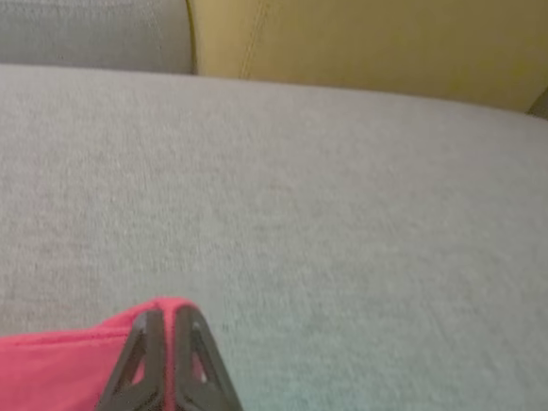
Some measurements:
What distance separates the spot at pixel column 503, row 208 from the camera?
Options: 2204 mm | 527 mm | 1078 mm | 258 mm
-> 258 mm
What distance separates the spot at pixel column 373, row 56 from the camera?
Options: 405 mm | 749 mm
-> 405 mm
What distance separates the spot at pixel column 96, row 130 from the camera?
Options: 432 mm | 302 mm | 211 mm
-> 211 mm
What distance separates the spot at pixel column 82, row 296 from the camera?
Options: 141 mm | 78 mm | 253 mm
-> 141 mm
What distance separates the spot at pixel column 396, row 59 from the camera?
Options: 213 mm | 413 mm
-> 413 mm
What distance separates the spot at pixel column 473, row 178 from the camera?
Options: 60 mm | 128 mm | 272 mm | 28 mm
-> 272 mm
